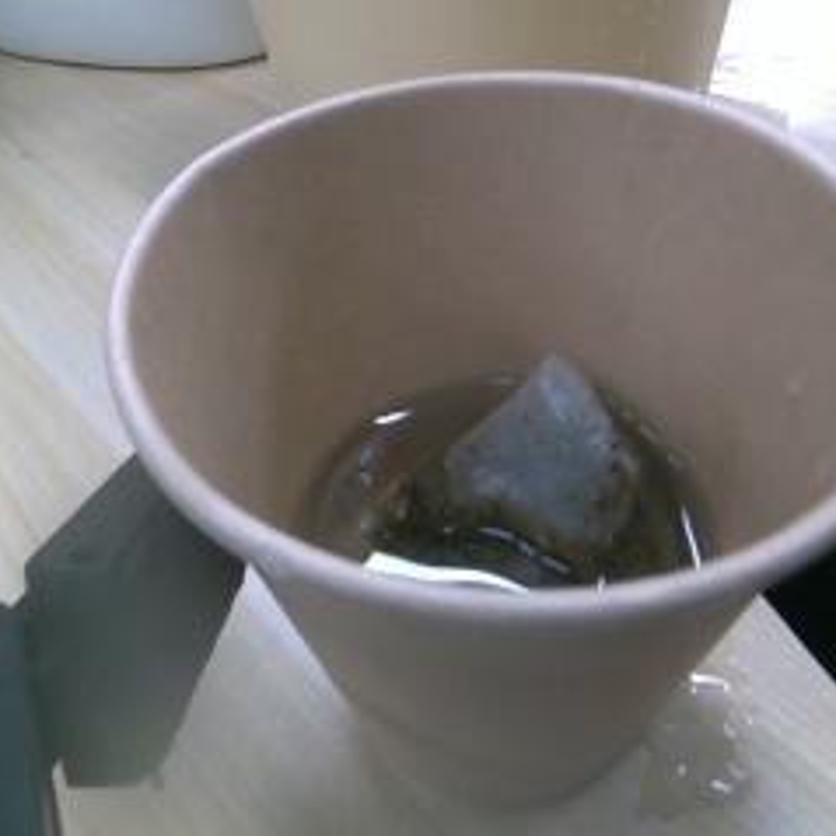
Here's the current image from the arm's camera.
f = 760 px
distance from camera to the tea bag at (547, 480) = 11 cm
